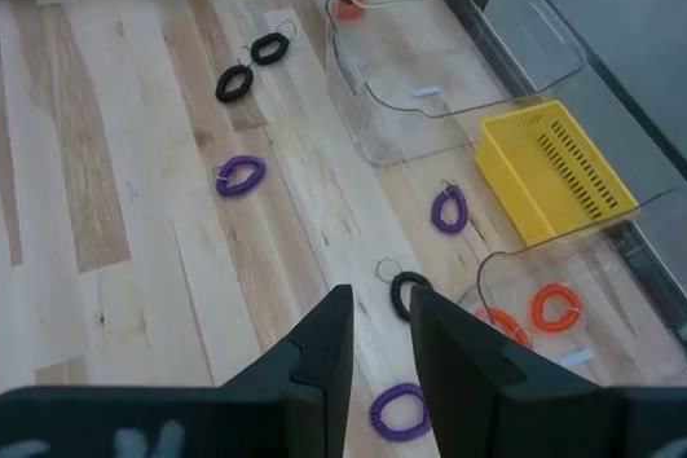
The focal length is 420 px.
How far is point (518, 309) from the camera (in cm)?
41.8
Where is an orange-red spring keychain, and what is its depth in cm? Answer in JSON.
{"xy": [556, 326], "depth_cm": 40.9}
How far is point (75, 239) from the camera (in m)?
0.391
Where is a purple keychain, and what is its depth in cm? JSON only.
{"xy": [450, 194], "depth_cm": 46.7}
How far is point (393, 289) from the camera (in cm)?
40.7
